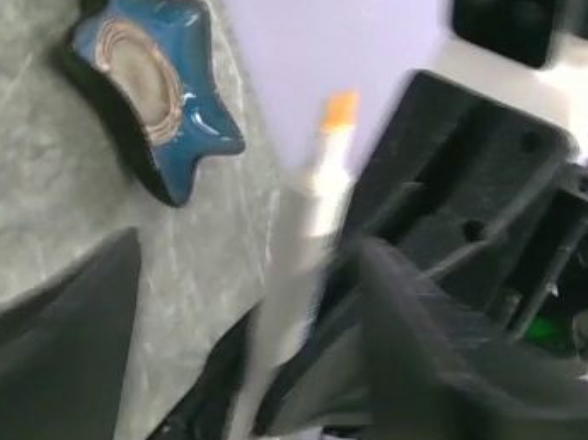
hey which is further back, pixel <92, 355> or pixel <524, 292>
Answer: pixel <524, 292>
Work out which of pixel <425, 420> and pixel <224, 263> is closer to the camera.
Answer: pixel <425, 420>
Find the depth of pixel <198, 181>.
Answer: 59.4 cm
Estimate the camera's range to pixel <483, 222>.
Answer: 19.0 cm
